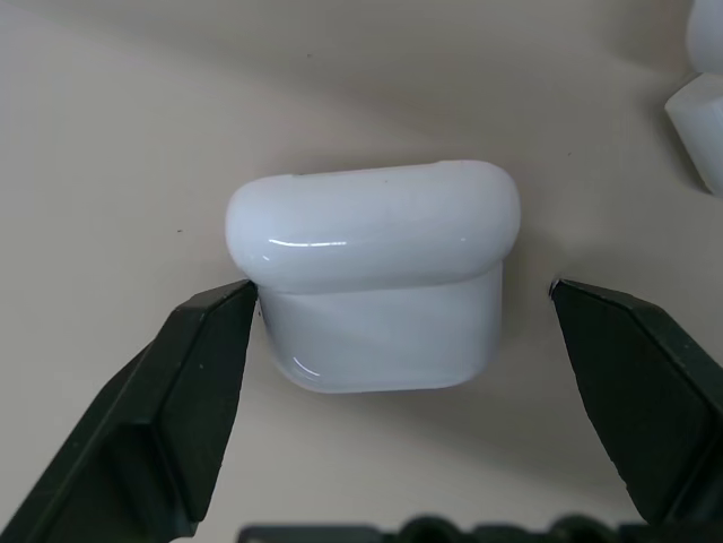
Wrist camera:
**Set the gripper width for the white case at column 373, row 289: how wide is it in inches?**
1.8

**If I'm looking through this camera, how far away is the white case at column 373, row 289 in inches?**
3.3

